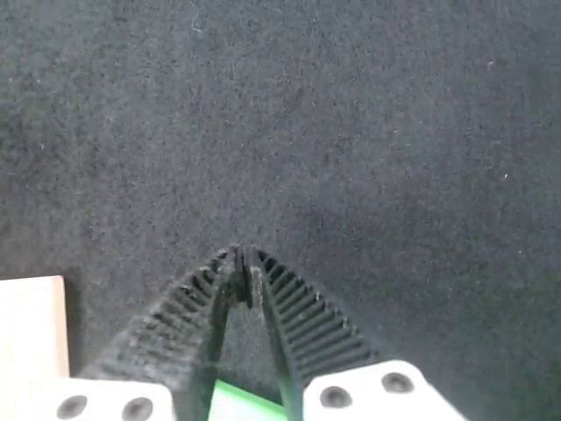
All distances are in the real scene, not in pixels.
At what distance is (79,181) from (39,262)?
3.5cm

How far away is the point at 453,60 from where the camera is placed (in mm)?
165

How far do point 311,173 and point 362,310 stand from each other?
0.190ft

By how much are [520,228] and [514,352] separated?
48 mm

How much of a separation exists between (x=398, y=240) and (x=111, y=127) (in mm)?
125

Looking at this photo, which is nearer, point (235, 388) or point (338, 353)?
point (338, 353)

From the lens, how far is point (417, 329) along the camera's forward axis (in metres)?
0.155

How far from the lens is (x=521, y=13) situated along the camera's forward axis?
167 millimetres

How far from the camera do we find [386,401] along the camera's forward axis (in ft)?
0.243

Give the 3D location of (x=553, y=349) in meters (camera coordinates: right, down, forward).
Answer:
(0.108, 0.056, 0.154)

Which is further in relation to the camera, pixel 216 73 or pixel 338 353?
pixel 216 73

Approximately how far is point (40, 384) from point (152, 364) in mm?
97

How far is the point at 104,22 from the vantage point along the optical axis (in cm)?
16.7

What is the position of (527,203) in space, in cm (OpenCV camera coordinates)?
(10.1, 0.0, 16.0)

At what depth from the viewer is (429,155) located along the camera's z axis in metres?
0.162

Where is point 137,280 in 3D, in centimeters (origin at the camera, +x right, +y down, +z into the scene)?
(-5.5, 3.0, 15.8)

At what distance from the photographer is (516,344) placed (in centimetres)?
15.5

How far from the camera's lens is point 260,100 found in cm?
16.4

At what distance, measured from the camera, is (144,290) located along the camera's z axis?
0.517 ft

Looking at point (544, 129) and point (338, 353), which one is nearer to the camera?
point (338, 353)

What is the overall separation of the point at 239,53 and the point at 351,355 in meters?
0.127
